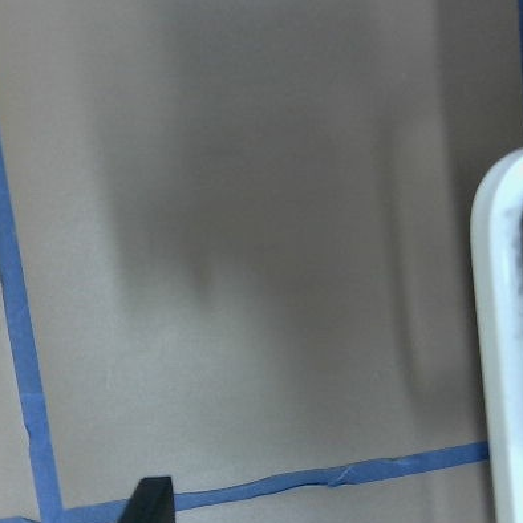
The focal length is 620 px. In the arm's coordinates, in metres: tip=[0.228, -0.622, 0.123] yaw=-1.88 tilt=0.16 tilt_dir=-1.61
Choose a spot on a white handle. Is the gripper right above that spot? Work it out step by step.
White handle: at (502, 197)
Spot straight below the gripper: (297, 372)
Offset right in the image ≈ 0.025 m
Offset up in the image ≈ 0.073 m
Image right, in the arm's axes = (cos(yaw), sin(yaw)) = (cos(-1.88), sin(-1.88)) = (-0.304, -0.953)
Image up, in the arm's axes = (-sin(yaw), cos(yaw)) = (0.953, -0.304)
Move = offset right × image right + offset up × image up = 0.025 × (-0.304, -0.953) + 0.073 × (0.953, -0.304) = (0.062, -0.046) m
Goal = tip + move = (0.228, -0.622) + (0.062, -0.046) = (0.290, -0.668) m
Distance to move = √(0.062² + (-0.046)²) = 0.077 m
Lined up (within 0.02 m)? 0.077 ≥ 0.02, so no
